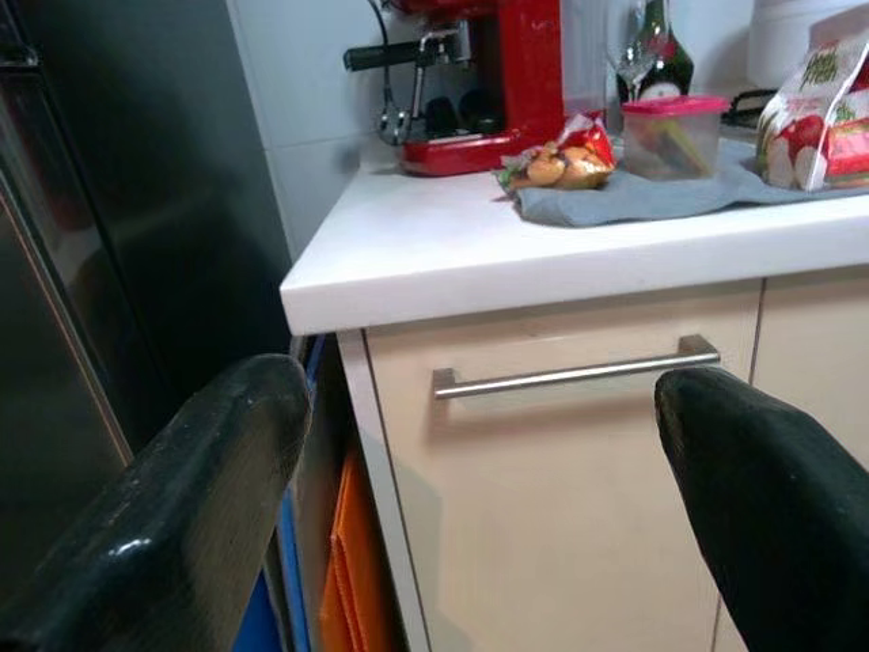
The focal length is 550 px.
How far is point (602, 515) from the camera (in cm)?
47.1
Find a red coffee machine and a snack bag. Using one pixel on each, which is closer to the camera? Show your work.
Red coffee machine: at (508, 40), depth ≈ 61.4 cm
Snack bag: at (812, 129), depth ≈ 38.4 cm
Comparison: 38.4 < 61.4
Answer: snack bag
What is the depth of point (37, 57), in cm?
33.7
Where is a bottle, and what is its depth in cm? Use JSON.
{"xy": [668, 80], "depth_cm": 73.4}
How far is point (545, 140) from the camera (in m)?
0.662
